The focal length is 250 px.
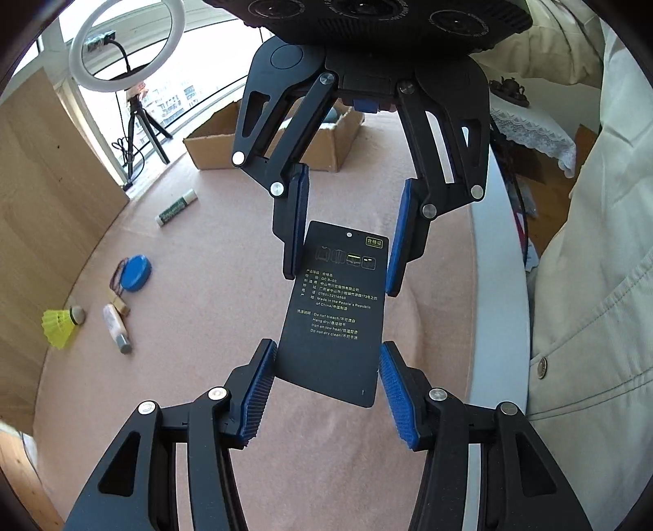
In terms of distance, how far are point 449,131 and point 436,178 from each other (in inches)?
1.02

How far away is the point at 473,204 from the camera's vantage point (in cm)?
25.1

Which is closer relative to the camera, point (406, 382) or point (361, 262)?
point (406, 382)

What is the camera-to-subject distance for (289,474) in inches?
5.46

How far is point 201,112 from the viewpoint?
0.589 m

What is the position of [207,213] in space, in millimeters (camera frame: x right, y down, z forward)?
(-156, -85, 292)

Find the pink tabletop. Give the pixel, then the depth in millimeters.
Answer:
(204, 253), 255 millimeters

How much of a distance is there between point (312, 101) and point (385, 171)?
0.714 feet

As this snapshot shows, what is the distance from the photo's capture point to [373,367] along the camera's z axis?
0.117 m

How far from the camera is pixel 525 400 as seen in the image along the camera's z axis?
5.49 inches

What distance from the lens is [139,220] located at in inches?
12.49

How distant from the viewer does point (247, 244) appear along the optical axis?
253 millimetres

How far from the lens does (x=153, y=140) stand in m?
0.380

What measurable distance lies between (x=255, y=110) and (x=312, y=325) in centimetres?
11.6

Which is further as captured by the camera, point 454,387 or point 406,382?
point 454,387

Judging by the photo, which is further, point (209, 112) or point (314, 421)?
point (209, 112)

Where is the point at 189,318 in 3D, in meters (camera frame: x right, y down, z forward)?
(-0.133, 0.039, 0.214)

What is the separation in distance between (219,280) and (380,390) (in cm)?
17.8
